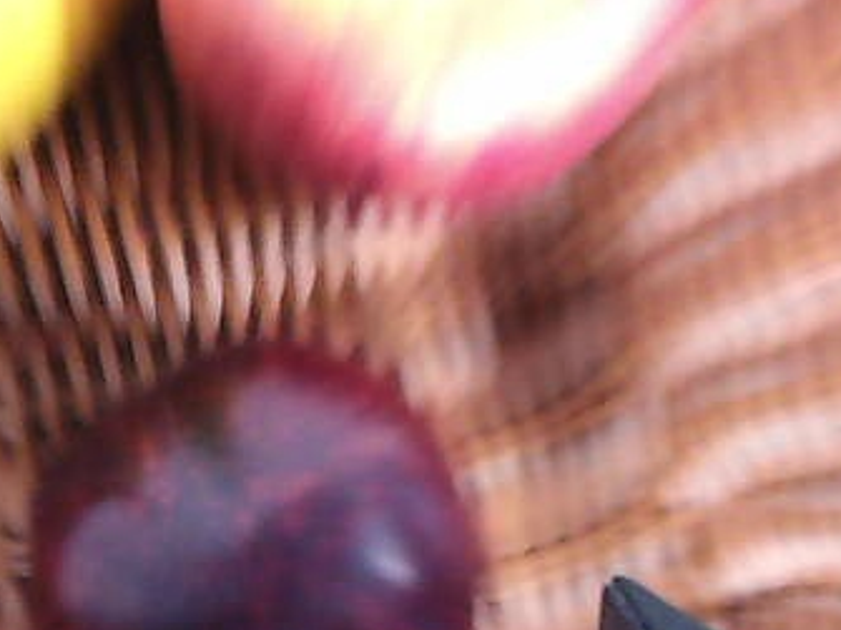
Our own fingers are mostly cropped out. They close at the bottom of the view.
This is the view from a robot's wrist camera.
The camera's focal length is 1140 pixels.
Operator: What lateral offset separates the plum seen at (254, 578) from the gripper's fingertips, in millimeters?
Robot: Left: 4 mm
Operator: What's the approach-axis offset to the plum seen at (254, 578) from the fingertips, in millimeters?
Robot: 9 mm
